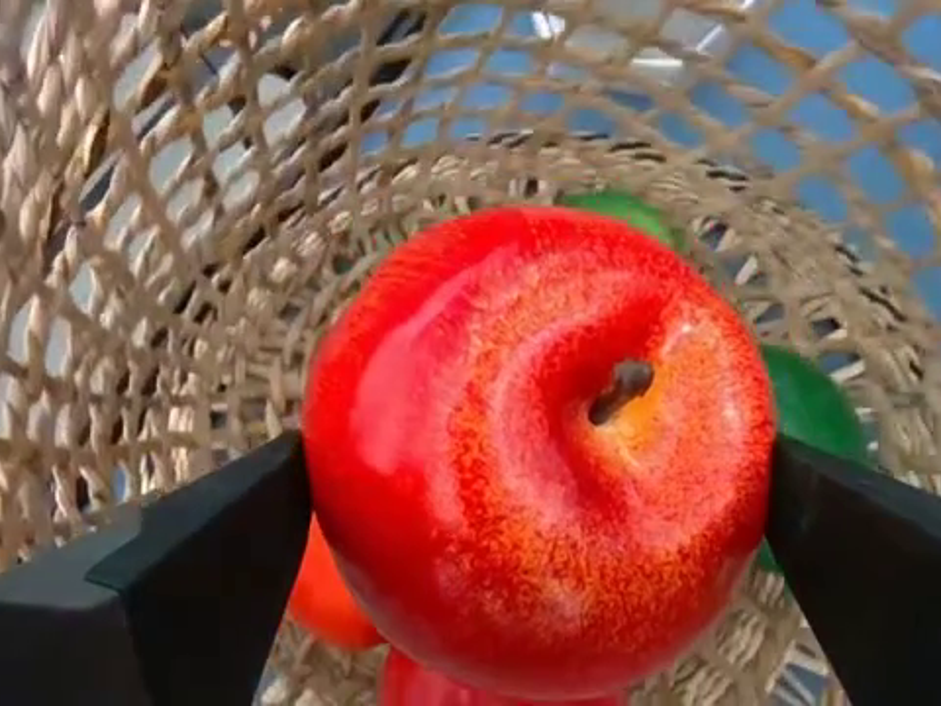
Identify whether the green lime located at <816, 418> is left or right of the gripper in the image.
Right
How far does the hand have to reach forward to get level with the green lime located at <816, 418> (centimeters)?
9.0 centimetres
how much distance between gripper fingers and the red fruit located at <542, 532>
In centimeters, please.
2.4 centimetres
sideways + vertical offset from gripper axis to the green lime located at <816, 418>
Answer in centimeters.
10.0 centimetres to the right and 3.3 centimetres down
